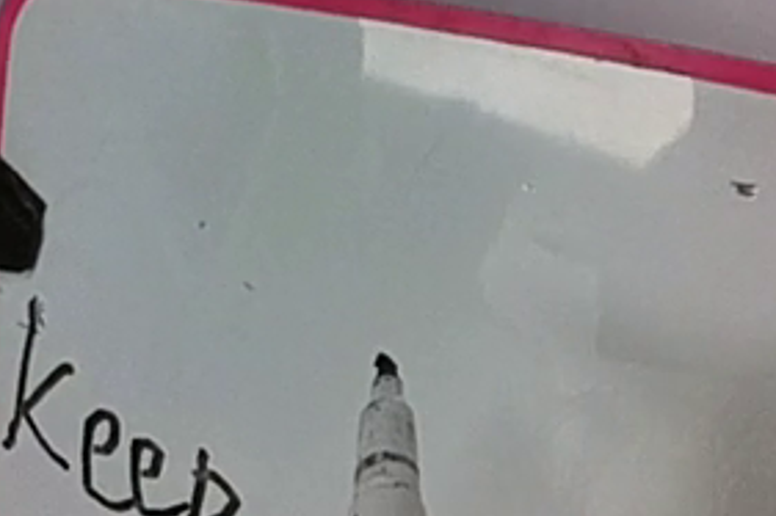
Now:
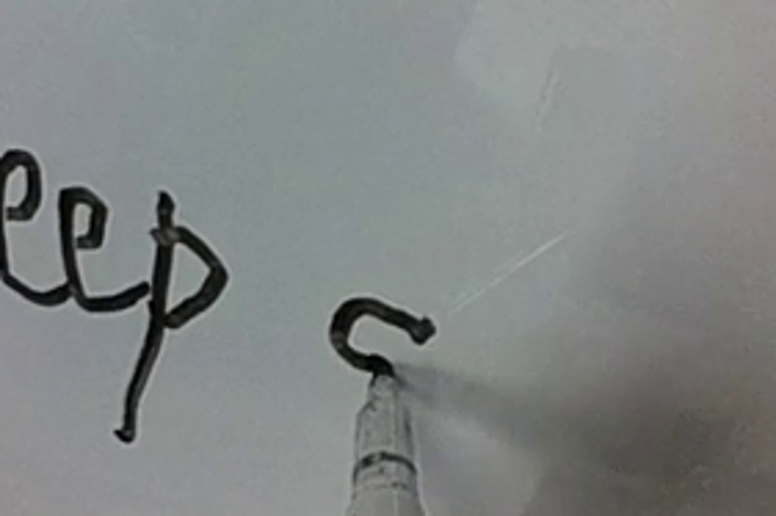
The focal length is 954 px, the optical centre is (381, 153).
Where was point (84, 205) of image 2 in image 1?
[148, 450]
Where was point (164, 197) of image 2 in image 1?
[202, 451]
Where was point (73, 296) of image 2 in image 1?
[135, 507]
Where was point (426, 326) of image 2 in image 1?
out of view
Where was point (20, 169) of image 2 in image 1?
[106, 422]
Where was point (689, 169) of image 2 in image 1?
[521, 457]
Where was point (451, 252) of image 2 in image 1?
hidden
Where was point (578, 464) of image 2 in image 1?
out of view
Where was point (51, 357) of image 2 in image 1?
out of view
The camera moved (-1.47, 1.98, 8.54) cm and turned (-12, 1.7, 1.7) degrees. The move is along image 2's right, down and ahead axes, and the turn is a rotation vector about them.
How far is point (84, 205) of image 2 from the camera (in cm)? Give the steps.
Match in image 1: (148, 450)
Lens distortion: too large to triangulate
Depth by eye ≈ 15.4 cm
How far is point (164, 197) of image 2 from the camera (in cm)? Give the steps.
Match in image 1: (202, 451)
Lens distortion: too large to triangulate
Depth by eye ≈ 14.7 cm
